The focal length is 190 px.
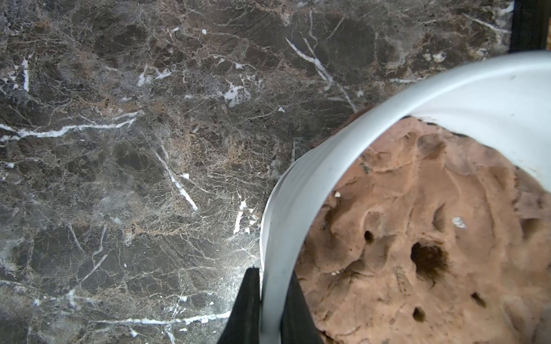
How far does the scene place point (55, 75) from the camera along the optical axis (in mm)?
244

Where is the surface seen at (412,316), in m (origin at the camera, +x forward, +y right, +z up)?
(0.098, 0.072, -0.072)

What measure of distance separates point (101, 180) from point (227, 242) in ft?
0.565

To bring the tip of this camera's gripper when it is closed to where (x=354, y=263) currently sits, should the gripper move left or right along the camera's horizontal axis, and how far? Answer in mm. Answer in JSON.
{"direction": "right", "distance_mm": 44}

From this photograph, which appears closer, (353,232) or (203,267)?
(353,232)

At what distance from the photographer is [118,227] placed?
239 millimetres

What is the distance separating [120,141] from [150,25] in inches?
5.63

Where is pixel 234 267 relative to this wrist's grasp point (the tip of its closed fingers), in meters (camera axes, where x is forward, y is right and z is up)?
(0.142, -0.045, -0.066)

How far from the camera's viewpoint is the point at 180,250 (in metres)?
0.238

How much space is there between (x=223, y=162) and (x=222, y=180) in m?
0.021

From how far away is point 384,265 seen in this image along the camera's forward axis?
9.9cm

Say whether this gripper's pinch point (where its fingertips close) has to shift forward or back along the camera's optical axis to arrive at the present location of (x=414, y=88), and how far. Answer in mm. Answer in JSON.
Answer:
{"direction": "back", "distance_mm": 29}

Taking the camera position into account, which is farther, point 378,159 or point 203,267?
point 203,267

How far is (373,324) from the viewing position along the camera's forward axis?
0.326 ft

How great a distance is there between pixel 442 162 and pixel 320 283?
0.086m

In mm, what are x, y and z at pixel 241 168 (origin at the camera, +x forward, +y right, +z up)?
(240, -37, -2)

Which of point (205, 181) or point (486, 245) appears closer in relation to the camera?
point (486, 245)

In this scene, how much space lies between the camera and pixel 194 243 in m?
0.238

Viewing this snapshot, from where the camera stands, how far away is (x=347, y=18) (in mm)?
246

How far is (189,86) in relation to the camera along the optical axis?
0.243 m

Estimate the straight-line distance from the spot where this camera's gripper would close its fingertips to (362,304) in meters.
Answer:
0.050

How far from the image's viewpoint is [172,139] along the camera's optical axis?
0.242 m

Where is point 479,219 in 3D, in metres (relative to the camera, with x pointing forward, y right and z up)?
(0.097, 0.105, -0.025)

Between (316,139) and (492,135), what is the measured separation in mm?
154

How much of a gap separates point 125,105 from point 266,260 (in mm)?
271
